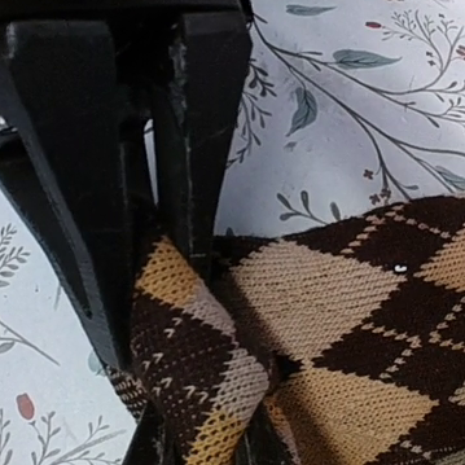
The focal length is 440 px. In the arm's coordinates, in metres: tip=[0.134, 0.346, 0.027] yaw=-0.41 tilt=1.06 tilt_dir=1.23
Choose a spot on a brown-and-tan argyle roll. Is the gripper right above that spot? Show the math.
Brown-and-tan argyle roll: pixel (419, 338)
Spot straight below the gripper: (205, 413)
Error right in the image: about 0.055 m
Error up in the image: about 0.014 m
Image right, in the arm's axes = (cos(yaw), sin(yaw)) = (cos(-0.41), sin(-0.41)) = (0.917, -0.399)
Image up, in the arm's axes = (-sin(yaw), cos(yaw)) = (0.399, 0.917)
Move = error right * image right + error up * image up = 0.055 * (0.917, -0.399) + 0.014 * (0.399, 0.917) = (0.056, -0.009) m
Target = tip + move = (0.134, 0.346) + (0.056, -0.009) = (0.190, 0.337) m
Distance to move = sqrt(0.056^2 + (-0.009)^2) = 0.057 m
Lined up (within 0.02 m)? 0.057 >= 0.02, so no
